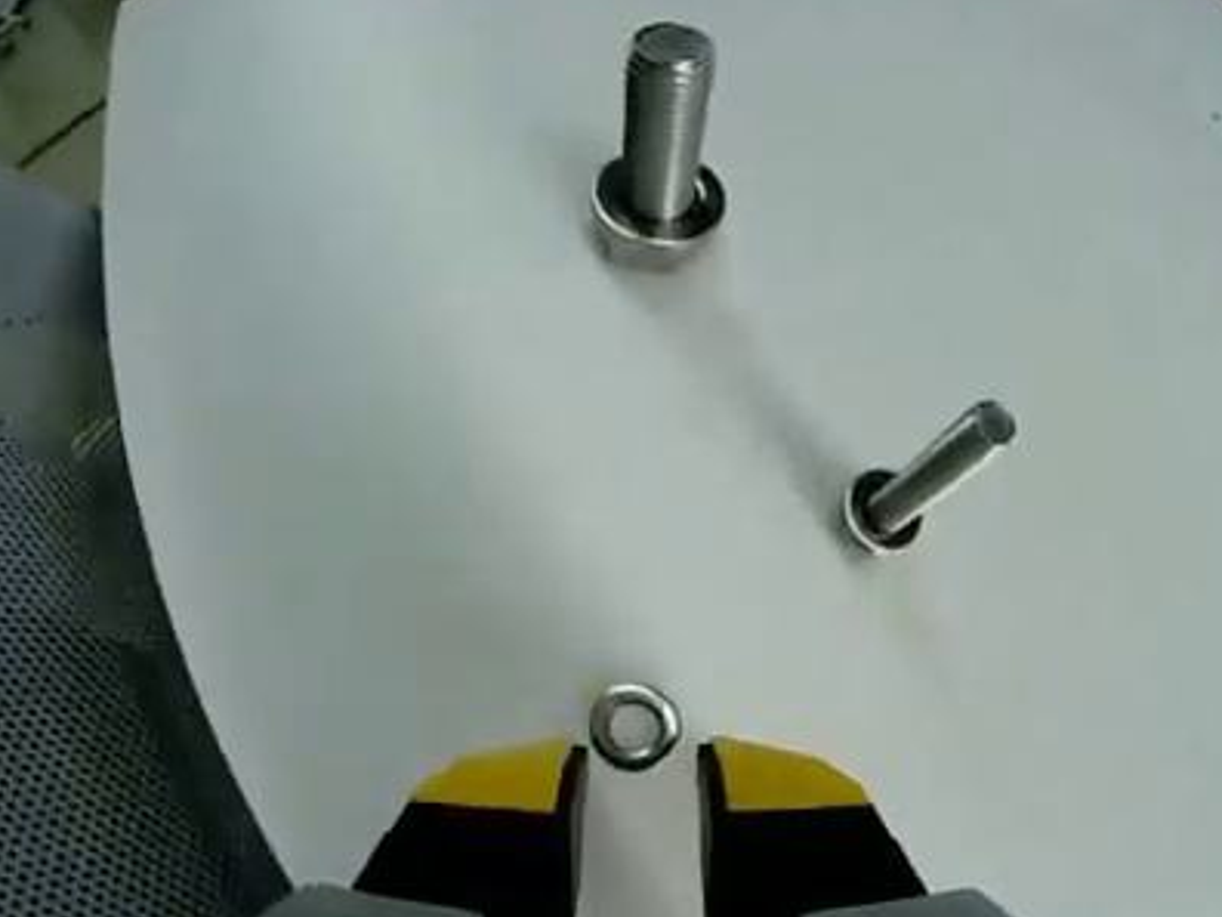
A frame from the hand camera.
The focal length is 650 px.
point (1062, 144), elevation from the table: 0.0 centimetres
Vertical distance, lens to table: 14.6 centimetres
